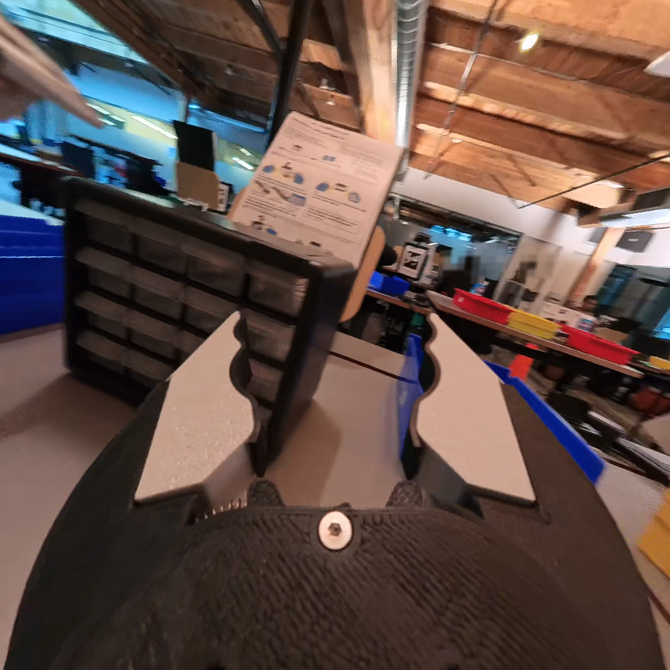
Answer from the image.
The range offset of the black cabinet at (326, 301) beyond the point at (481, 486) is 19.5 centimeters.
Of the printed sheet at (319, 195) and the pale table at (54, 434), the camera is closer to the pale table.
Along the camera's viewing axis, the point at (347, 582) is 4.4 centimeters out.
The point at (5, 4) is at a depth of 392.5 centimeters.
